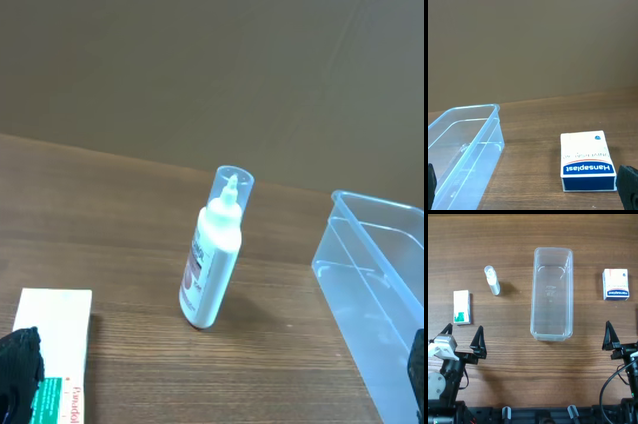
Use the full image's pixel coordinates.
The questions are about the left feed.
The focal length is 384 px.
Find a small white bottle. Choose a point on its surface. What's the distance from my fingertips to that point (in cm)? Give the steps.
Where the fingertips would meet: pixel (225, 348), depth ≈ 9.5 cm
Small white bottle: pixel (212, 252), depth ≈ 28.9 cm
Forward = object depth − fingertip depth = 28.9 − 9.5 = 19.4 cm
Right of the fingertips ≈ -1.1 cm
Down from the fingertips ≈ -0.4 cm
Distance = √(forward² + right² + down²) = √(19.4² + (-1.1)² + (-0.4)²) = 19.4 cm
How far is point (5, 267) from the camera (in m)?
0.330
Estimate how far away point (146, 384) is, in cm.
27.3
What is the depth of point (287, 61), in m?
0.547
